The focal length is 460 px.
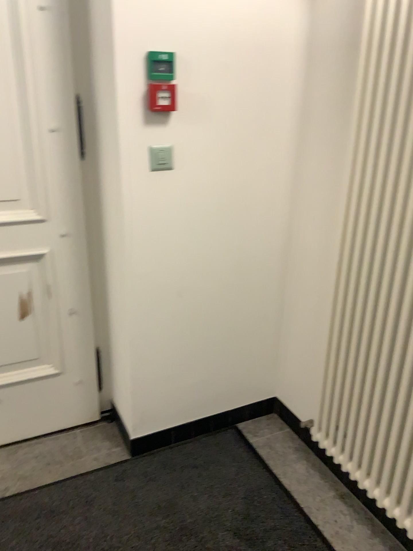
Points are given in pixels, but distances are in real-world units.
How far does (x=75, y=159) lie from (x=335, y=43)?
3.46 ft

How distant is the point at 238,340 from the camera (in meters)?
2.11

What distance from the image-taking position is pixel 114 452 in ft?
6.74

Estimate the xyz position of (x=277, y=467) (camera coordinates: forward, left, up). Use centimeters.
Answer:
(197, -31, -85)

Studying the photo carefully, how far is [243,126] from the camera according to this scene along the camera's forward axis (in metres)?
1.78

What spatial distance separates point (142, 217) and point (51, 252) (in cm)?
45

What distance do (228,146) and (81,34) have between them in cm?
68

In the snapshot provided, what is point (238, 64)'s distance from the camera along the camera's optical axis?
66.5 inches

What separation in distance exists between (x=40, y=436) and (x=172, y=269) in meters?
1.05

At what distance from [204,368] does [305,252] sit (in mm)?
686

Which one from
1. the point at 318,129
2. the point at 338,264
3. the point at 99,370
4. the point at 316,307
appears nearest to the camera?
the point at 338,264

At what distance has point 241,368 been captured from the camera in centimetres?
217

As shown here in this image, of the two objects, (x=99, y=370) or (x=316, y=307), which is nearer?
(x=316, y=307)

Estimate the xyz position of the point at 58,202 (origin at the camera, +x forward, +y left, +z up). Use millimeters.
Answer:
(1834, 589, 268)

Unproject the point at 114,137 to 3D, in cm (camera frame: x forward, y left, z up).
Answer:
(167, 33, 48)

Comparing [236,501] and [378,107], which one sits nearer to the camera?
[378,107]

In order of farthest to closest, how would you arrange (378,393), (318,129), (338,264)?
1. (318,129)
2. (338,264)
3. (378,393)

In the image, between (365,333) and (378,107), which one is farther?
(365,333)

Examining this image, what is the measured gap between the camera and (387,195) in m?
1.38

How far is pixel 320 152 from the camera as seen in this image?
178cm

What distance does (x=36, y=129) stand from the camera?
1.72 metres

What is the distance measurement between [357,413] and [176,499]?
2.56 ft

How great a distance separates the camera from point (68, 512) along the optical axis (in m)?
1.74
